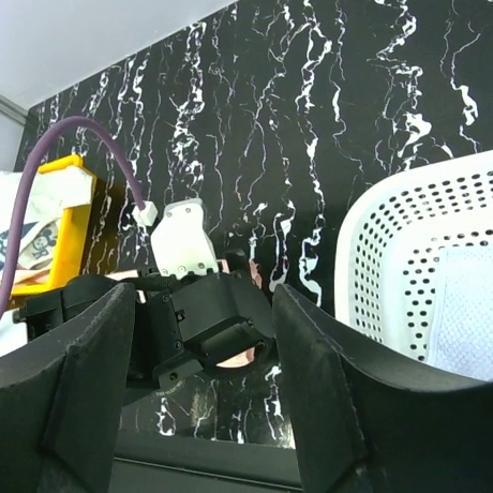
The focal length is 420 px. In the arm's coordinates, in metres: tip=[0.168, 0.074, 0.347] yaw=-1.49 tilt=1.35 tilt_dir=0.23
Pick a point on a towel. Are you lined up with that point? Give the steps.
Towel: at (488, 337)
Spot straight below the gripper: (401, 380)
Error right in the picture ≈ 0.080 m
Error up in the picture ≈ 0.026 m
Picture right, in the arm's axes = (cos(yaw), sin(yaw)) = (cos(-1.49), sin(-1.49)) = (0.081, -0.997)
Picture up, in the arm's axes = (-sin(yaw), cos(yaw)) = (0.997, 0.081)
Move = error right × picture right + error up × picture up = 0.080 × (0.081, -0.997) + 0.026 × (0.997, 0.081) = (0.032, -0.078) m
Goal = tip + move = (0.168, 0.074) + (0.032, -0.078) = (0.200, -0.004) m
Distance to move = √(0.032² + (-0.078)²) = 0.084 m
Lined up (within 0.02 m)? 0.084 ≥ 0.02, so no
